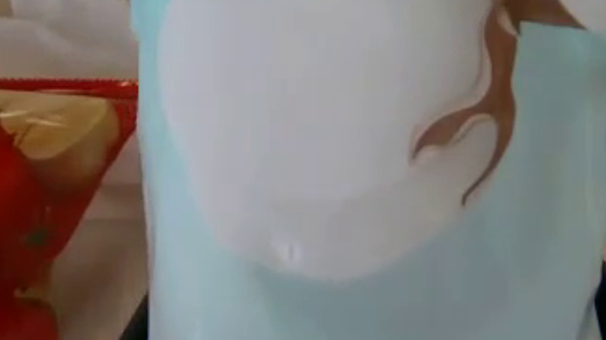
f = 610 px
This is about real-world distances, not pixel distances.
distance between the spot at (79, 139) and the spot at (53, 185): 0.021m
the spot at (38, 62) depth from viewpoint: 0.280m
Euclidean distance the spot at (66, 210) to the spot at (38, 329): 0.050m
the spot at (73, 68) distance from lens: 0.273m
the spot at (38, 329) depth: 0.245m
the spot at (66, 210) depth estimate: 0.253m
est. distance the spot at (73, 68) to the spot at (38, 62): 0.019m
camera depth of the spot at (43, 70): 0.279m
